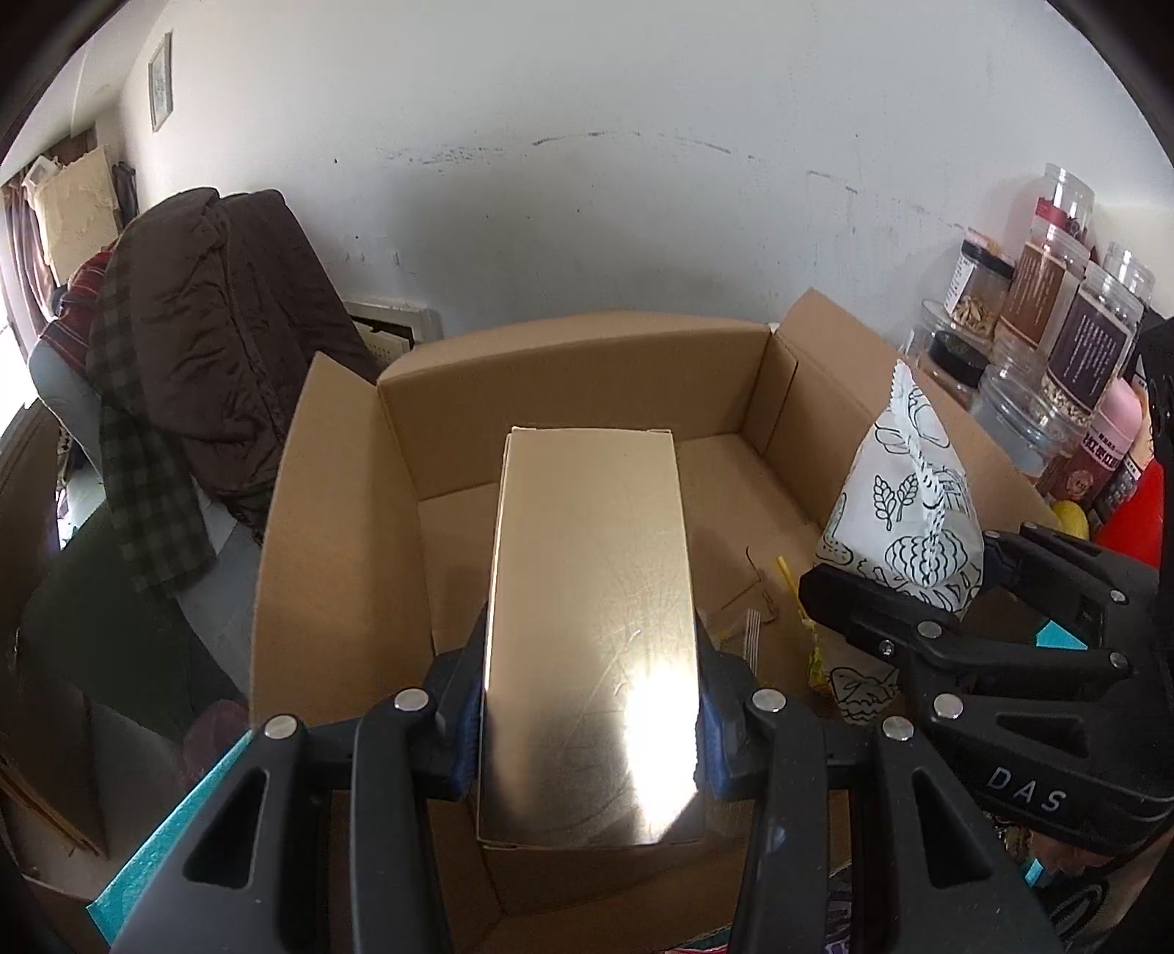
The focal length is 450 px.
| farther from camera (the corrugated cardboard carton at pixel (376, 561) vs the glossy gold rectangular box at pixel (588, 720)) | corrugated cardboard carton |
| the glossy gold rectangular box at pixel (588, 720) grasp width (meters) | 0.04 |
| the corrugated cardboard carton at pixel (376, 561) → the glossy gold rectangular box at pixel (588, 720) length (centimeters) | 10 |
